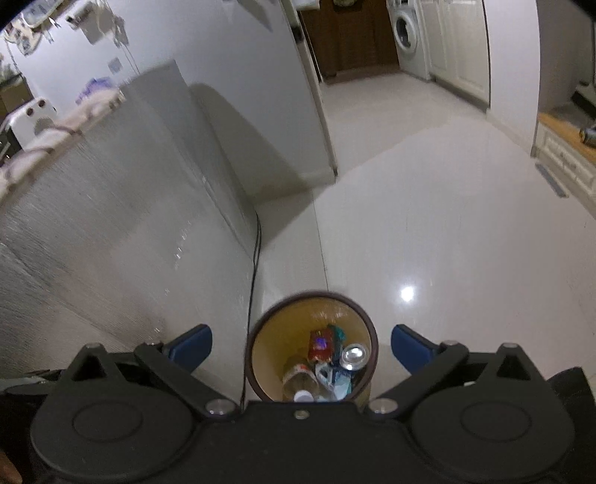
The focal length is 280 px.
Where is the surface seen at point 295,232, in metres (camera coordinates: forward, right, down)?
(1.059, -0.033, -0.101)

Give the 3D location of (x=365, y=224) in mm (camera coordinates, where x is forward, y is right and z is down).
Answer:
(989, 224, -125)

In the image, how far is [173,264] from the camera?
0.54 metres

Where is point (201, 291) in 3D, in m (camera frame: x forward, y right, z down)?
(0.617, -0.241, 0.077)

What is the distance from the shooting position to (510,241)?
755 millimetres

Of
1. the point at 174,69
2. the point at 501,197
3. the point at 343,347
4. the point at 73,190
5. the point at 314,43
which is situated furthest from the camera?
the point at 314,43

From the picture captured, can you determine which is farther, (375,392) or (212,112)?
(212,112)

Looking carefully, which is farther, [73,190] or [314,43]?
[314,43]

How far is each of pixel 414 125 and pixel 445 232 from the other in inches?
34.42

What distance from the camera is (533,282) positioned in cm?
64.1

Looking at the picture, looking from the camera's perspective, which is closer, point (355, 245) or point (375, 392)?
point (375, 392)

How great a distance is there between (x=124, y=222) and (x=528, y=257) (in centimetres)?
109.7

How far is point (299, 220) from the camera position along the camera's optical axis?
1.10 meters

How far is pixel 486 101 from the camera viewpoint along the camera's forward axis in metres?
1.22

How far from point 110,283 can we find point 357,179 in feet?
3.48

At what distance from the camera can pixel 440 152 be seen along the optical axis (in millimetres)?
1166

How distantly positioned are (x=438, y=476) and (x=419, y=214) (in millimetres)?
1021

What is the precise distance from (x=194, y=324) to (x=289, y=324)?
209 mm

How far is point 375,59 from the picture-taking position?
2.35 metres

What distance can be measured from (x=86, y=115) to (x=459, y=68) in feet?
6.69

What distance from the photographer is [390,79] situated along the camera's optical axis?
2078 millimetres

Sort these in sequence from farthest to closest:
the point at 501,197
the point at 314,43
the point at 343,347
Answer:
the point at 314,43
the point at 501,197
the point at 343,347

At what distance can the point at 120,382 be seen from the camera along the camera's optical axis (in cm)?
5.6
